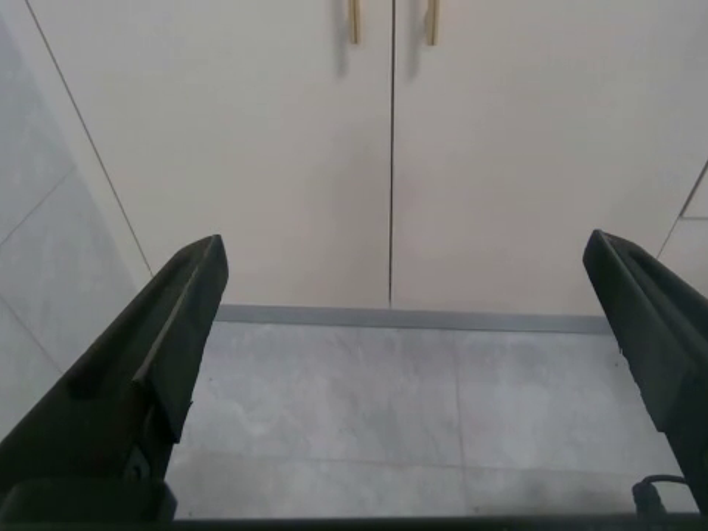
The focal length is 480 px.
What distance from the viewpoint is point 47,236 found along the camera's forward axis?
62.6 cm

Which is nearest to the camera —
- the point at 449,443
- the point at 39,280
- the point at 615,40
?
the point at 615,40

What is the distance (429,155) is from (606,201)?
26.6 centimetres

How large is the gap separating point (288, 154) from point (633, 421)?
707 mm

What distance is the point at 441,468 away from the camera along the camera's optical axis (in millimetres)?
735

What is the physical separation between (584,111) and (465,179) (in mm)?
169

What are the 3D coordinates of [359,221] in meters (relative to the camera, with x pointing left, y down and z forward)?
(-0.008, -0.064, 0.716)

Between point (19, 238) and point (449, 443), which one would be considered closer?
point (19, 238)

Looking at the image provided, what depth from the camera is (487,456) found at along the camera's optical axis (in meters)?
0.744

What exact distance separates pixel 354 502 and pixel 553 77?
64.3cm

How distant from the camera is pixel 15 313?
1.894ft

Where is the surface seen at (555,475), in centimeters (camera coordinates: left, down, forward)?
(-31.2, 32.6, 71.5)

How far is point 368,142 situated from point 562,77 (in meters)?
0.247

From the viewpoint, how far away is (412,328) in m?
0.939

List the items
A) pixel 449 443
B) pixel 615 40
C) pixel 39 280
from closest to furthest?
pixel 615 40 → pixel 39 280 → pixel 449 443

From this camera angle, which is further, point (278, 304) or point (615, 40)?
point (278, 304)

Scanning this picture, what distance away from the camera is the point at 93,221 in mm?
714

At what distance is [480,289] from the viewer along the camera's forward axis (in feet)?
2.613

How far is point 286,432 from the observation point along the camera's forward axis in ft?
2.597

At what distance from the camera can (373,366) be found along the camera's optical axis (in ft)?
2.884

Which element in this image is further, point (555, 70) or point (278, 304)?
point (278, 304)

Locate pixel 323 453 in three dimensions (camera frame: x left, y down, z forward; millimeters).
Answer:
(48, 304, 764)

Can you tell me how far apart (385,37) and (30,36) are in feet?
1.354
